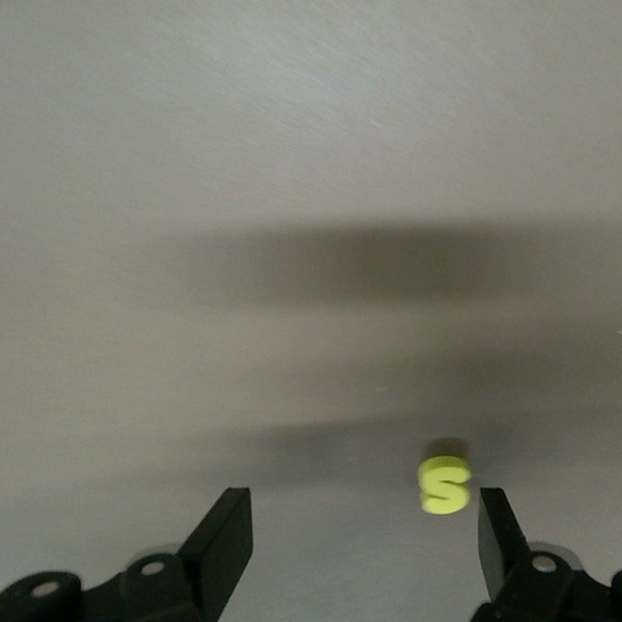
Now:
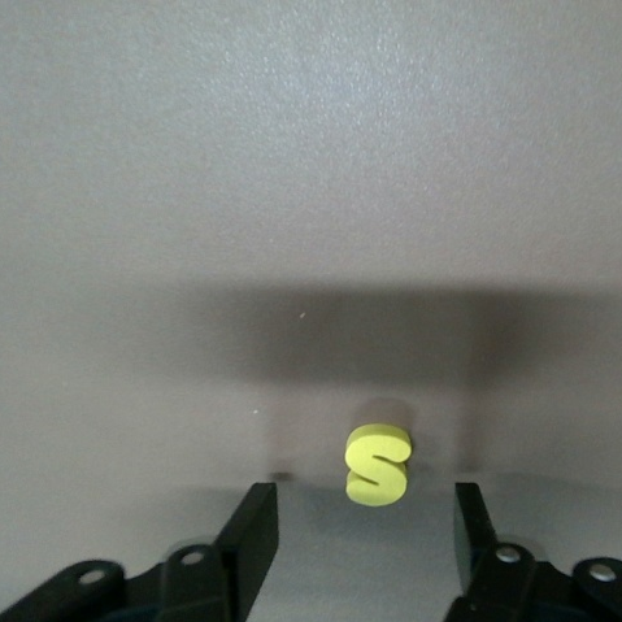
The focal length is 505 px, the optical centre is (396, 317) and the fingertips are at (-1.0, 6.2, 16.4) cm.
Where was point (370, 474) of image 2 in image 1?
[439, 493]
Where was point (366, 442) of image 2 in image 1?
[436, 472]
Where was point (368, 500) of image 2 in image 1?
[436, 510]
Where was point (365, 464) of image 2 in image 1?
[436, 486]
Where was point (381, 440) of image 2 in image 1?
[446, 470]
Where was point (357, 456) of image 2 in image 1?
[430, 481]
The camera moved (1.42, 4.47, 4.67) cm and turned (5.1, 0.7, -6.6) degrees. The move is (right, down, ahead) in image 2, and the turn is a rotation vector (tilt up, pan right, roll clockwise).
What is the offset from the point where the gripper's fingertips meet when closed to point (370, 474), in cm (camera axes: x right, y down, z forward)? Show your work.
In image 1: (439, 493)
Lens distortion: small
Corrected for the turn = (439, 493) rotated by (-5.1, -0.7, 6.6) degrees = (410, 549)
Shift in y = 549 - 474 = 75 px
Pixels from centre = 549 - 317 = 232 px
Depth = (focal length * move down - pixels from centre * move ahead) / shift = (505 * 4.47 - 232 * 4.67) / 75 = (2257.35 - 1083.44) / 75 = 1173.91 / 75 = 15.7 cm
Right of the camera = (x - centre x) * depth / focal length = (370 - 396) * 15.7 / 505 = -0.8 cm
Down from the camera = (y - centre y) * depth / focal length = (474 - 317) * 15.7 / 505 = 4.9 cm
From the fingertips = (right, down, depth) - fingertips = (-0.8, 4.9, 15.7) - (-1.0, 6.2, 16.4) = (0.2, -1.3, -0.7) cm
Between the fingers? maybe
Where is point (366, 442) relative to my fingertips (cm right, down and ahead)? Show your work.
In image 1: (436, 472)
Lens distortion: small
Corrected for the turn = (436, 472) rotated by (-5.1, -0.7, 6.6) degrees = (410, 526)
Shift in y = 526 - 442 = 84 px
Pixels from centre = 526 - 317 = 209 px
Depth = (focal length * move down - pixels from centre * move ahead) / shift = (505 * 4.47 - 209 * 4.67) / 84 = (2257.35 - 976.03) / 84 = 1281.32 / 84 = 15.3 cm
Right of the camera = (x - centre x) * depth / focal length = (366 - 396) * 15.3 / 505 = -0.9 cm
Down from the camera = (y - centre y) * depth / focal length = (442 - 317) * 15.3 / 505 = 3.8 cm
From the fingertips = (right, down, depth) - fingertips = (-0.9, 3.8, 15.3) - (-1.0, 6.2, 16.4) = (0.1, -2.4, -1.1) cm
Between the fingers? no
